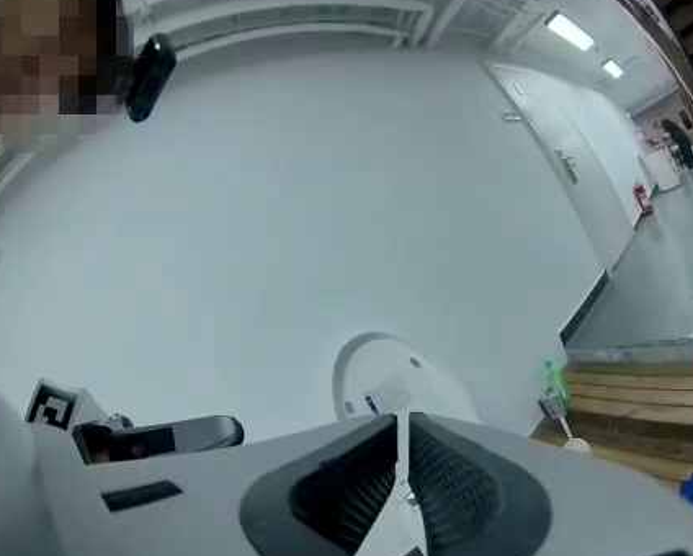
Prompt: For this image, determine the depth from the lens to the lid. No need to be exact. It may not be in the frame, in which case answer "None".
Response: Roughly 80 centimeters.

